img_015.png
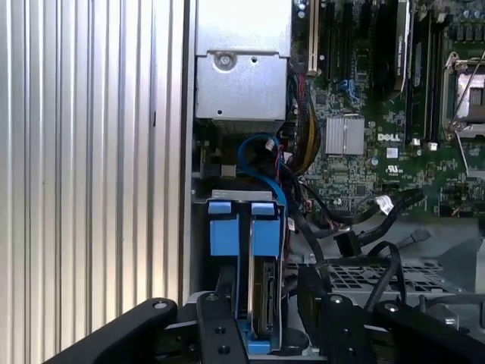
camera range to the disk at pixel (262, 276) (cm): 22.7
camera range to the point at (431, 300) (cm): 25.0
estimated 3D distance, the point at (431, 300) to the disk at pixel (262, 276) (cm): 14.9
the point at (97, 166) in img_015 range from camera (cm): 37.8
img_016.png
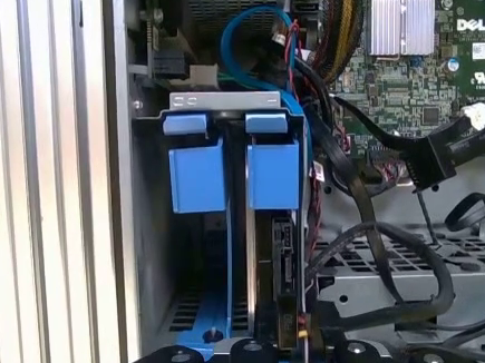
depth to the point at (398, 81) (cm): 30.5
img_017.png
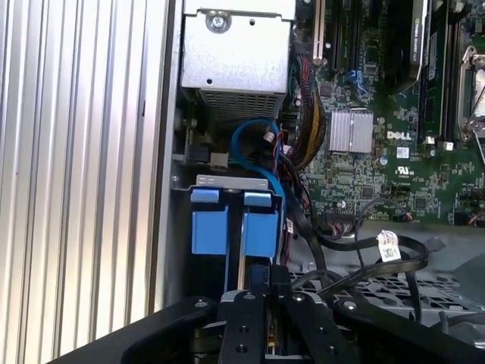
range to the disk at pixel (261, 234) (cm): 18.3
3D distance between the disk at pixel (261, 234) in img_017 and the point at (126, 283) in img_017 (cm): 23.1
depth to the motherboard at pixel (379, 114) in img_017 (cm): 31.7
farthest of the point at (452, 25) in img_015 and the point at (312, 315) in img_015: point at (452, 25) in img_015
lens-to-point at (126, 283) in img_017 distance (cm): 34.2
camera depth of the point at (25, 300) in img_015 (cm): 38.9
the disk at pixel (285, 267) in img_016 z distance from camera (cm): 18.7
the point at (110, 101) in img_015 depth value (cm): 37.5
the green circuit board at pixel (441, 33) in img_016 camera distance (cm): 30.2
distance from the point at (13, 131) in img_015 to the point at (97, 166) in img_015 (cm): 11.8
